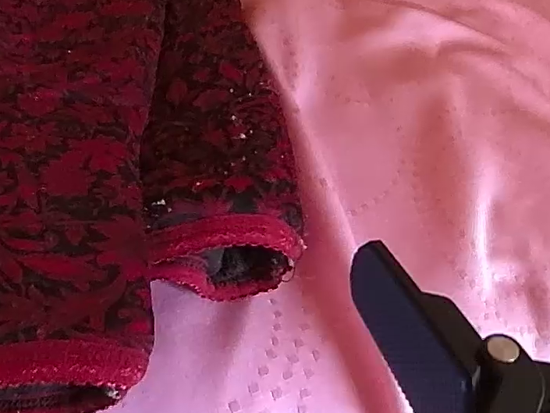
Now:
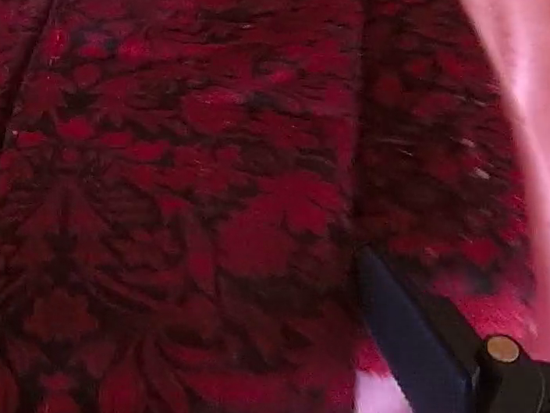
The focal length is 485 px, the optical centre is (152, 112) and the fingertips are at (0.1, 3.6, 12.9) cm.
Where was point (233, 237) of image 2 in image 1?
[51, 174]
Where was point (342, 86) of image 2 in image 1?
[136, 86]
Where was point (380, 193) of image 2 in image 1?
[165, 155]
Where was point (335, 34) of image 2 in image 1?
[135, 54]
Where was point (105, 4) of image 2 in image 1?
out of view
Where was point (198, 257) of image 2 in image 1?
[26, 187]
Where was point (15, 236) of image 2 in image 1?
out of view
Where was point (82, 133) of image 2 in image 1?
out of view
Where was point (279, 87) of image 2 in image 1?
[88, 88]
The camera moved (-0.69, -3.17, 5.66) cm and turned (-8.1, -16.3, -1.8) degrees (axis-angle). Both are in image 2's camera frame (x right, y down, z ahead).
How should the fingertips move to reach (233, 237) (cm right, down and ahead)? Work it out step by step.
In image 1: (51, 174)
Lens distortion: small
Corrected for the turn = (51, 174) rotated by (8.1, 16.3, 1.8) degrees = (190, 103)
Shift in y = 103 - 237 = -134 px
Pixels from centre = 103 - 112 = -9 px
Depth = (focal length * move down - pixels from centre * move ahead) / shift = (485 * (-3.17) - (-9) * 5.66) / (-134) = (-1537.45 - (-50.94)) / (-134) = -1486.51 / (-134) = 11.1 cm
Right of the camera = (x - centre x) * depth / focal length = (233 - 152) * 11.1 / 485 = 1.9 cm
Down from the camera = (y - centre y) * depth / focal length = (237 - 112) * 11.1 / 485 = 2.9 cm
Offset = (right, down, depth) - fingertips = (1.9, 2.9, 11.1) - (0.1, 3.6, 12.9) = (1.8, -0.7, -1.8) cm
Would closing now pinch that exact spot? maybe
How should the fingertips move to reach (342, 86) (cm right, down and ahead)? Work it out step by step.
In image 1: (136, 86)
Lens distortion: small
Corrected for the turn = (136, 86) rotated by (8.1, 16.3, 1.8) degrees = (280, 16)
Shift in y = 16 - 86 = -70 px
Pixels from centre = 16 - 112 = -96 px
Depth = (focal length * move down - pixels from centre * move ahead) / shift = (485 * (-3.17) - (-96) * 5.66) / (-70) = (-1537.45 - (-543.36)) / (-70) = -994.09 / (-70) = 14.2 cm
Right of the camera ≈ 5.9 cm
Down from the camera ≈ -0.8 cm
Offset = (right, down, depth) - fingertips = (5.9, -0.8, 14.2) - (0.1, 3.6, 12.9) = (5.8, -4.4, 1.3) cm
Would closing now pinch that exact spot? no
